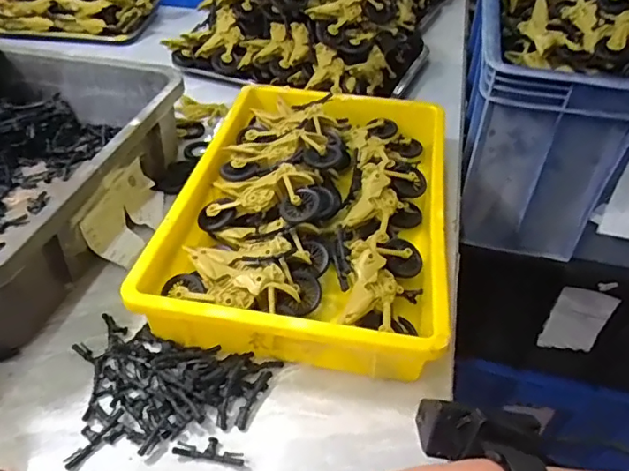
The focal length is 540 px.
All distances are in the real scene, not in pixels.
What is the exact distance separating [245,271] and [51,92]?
1.271 ft

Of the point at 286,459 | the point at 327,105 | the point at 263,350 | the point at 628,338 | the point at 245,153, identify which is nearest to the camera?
the point at 286,459

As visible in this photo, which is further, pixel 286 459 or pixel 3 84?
pixel 3 84

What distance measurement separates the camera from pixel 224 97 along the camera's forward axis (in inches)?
30.14

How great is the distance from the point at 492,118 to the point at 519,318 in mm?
311

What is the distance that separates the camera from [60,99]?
25.64 inches

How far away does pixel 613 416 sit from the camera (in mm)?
804

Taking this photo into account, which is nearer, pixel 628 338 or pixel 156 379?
pixel 156 379

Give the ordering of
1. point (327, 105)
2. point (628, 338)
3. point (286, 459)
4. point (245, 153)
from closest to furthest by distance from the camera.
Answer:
point (286, 459)
point (245, 153)
point (327, 105)
point (628, 338)

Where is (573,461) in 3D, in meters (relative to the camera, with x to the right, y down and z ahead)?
(0.425, 0.372, 0.887)

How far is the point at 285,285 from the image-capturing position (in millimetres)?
438

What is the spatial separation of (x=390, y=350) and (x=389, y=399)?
0.06m

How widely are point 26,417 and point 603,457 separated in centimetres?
84.5

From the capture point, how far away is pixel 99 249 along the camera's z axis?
0.50 m

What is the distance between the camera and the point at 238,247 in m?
0.49

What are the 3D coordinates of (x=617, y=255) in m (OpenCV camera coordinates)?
(0.352, 0.023, 0.630)

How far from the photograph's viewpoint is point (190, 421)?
38.6 centimetres

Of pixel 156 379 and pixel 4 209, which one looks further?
pixel 4 209

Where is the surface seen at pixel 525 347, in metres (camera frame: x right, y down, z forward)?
(0.302, 0.161, 0.774)

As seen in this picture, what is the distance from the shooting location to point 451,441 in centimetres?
32.1

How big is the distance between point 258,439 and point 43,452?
150mm

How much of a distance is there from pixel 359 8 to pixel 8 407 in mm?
613

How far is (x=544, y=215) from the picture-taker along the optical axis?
62.2 centimetres
